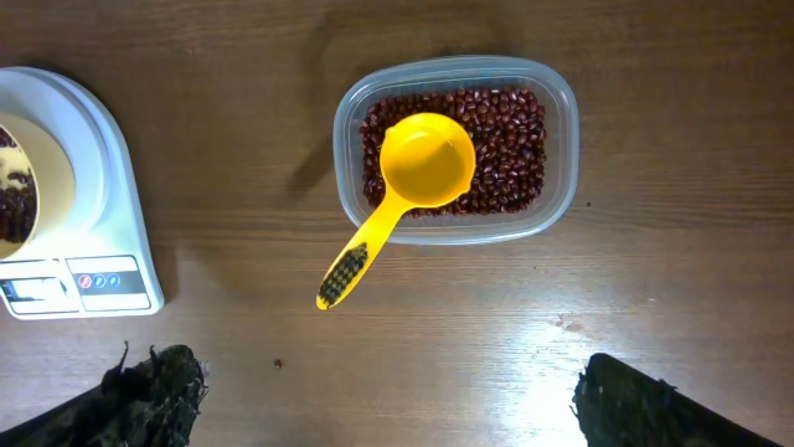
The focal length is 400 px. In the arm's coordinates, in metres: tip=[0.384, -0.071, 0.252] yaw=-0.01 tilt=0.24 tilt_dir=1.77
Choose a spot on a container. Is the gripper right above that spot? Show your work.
Container: at (469, 72)
Going straight down, the gripper lands at: (409, 216)
Gap right in the picture ≈ 0.037 m
Gap up in the picture ≈ 0.097 m
Picture right, in the arm's axes = (cos(yaw), sin(yaw)) = (cos(-0.01), sin(-0.01)) = (1.000, -0.010)
Picture up, in the arm's axes = (-sin(yaw), cos(yaw)) = (0.010, 1.000)
Move = gap right × picture right + gap up × picture up = 0.037 × (1.000, -0.010) + 0.097 × (0.010, 1.000) = (0.038, 0.097) m
New position = tip + move = (0.384, -0.071) + (0.038, 0.097) = (0.422, 0.026) m
Length of the move = √(0.038² + 0.097²) = 0.104 m
Lined up (within 0.02 m)? 0.104 ≥ 0.02, so no
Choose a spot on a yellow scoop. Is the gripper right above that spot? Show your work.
Yellow scoop: at (428, 160)
Going straight down, the gripper lands at: (409, 216)
Gap right in the picture ≈ 0.013 m
Gap up in the picture ≈ 0.041 m
Picture right, in the arm's axes = (cos(yaw), sin(yaw)) = (cos(-0.01), sin(-0.01)) = (1.000, -0.010)
Picture up, in the arm's axes = (-sin(yaw), cos(yaw)) = (0.010, 1.000)
Move = gap right × picture right + gap up × picture up = 0.013 × (1.000, -0.010) + 0.041 × (0.010, 1.000) = (0.013, 0.041) m
New position = tip + move = (0.384, -0.071) + (0.013, 0.041) = (0.397, -0.030) m
Length of the move = √(0.013² + 0.041²) = 0.043 m
Lined up (within 0.02 m)? 0.043 ≥ 0.02, so no
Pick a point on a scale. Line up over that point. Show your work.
Scale: at (78, 275)
Going straight down, the gripper lands at: (409, 216)
Gap right in the picture ≈ -0.302 m
Gap up in the picture ≈ -0.066 m
Picture right, in the arm's axes = (cos(yaw), sin(yaw)) = (cos(-0.01), sin(-0.01)) = (1.000, -0.010)
Picture up, in the arm's axes = (-sin(yaw), cos(yaw)) = (0.010, 1.000)
Move = gap right × picture right + gap up × picture up = -0.302 × (1.000, -0.010) + (-0.066) × (0.010, 1.000) = (-0.303, -0.063) m
New position = tip + move = (0.384, -0.071) + (-0.303, -0.063) = (0.081, -0.134) m
Length of the move = √((-0.303)² + (-0.063)²) = 0.309 m
Already lined up (within 0.02 m)? 0.309 ≥ 0.02, so no
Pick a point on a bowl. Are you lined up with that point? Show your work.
Bowl: at (40, 155)
Going straight down, the gripper lands at: (409, 216)
Gap right in the picture ≈ -0.272 m
Gap up in the picture ≈ 0.043 m
Picture right, in the arm's axes = (cos(yaw), sin(yaw)) = (cos(-0.01), sin(-0.01)) = (1.000, -0.010)
Picture up, in the arm's axes = (-sin(yaw), cos(yaw)) = (0.010, 1.000)
Move = gap right × picture right + gap up × picture up = -0.272 × (1.000, -0.010) + 0.043 × (0.010, 1.000) = (-0.272, 0.046) m
New position = tip + move = (0.384, -0.071) + (-0.272, 0.046) = (0.112, -0.025) m
Length of the move = √((-0.272)² + 0.046²) = 0.276 m
Lined up (within 0.02 m)? 0.276 ≥ 0.02, so no
